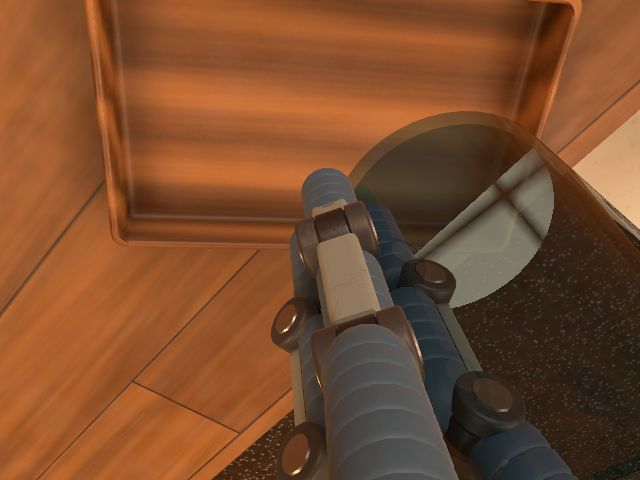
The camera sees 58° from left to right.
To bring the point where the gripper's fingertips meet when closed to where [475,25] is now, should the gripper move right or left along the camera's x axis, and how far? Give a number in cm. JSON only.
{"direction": "right", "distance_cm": 9.3}

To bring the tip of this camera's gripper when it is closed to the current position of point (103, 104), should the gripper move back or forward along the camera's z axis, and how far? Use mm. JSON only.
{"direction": "forward", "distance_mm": 158}

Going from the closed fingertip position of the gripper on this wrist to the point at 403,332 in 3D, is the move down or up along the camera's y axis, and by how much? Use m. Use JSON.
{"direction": "down", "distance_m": 0.017}

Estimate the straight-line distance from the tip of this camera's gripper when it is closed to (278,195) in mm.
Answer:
244

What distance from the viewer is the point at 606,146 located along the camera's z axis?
3.404 ft

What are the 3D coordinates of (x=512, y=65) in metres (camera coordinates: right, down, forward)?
(0.128, -0.116, 0.383)

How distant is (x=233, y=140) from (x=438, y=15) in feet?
0.507

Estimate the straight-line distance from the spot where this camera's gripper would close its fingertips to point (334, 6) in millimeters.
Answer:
225

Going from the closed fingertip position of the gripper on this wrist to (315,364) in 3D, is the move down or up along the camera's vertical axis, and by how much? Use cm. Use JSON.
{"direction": "down", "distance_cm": 2.3}

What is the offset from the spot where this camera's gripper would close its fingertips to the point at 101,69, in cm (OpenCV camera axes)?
(-13.0, -9.5, 14.8)

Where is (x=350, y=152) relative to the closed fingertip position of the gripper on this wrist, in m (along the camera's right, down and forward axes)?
(0.015, -0.060, 0.228)

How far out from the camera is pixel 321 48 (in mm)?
363

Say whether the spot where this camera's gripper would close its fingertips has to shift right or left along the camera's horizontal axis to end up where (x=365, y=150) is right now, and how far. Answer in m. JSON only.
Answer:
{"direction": "right", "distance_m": 0.026}

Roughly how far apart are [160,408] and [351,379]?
19.12 inches

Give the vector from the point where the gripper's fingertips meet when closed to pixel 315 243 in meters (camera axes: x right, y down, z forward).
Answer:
(-0.007, 0.002, -0.041)

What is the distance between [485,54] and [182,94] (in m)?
0.199

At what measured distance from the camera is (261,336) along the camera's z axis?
493 millimetres

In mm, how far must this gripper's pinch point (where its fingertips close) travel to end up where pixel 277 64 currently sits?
222

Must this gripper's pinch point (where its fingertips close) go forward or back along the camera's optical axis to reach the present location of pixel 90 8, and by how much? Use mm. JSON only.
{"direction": "forward", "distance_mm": 130}

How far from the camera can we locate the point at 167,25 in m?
0.346
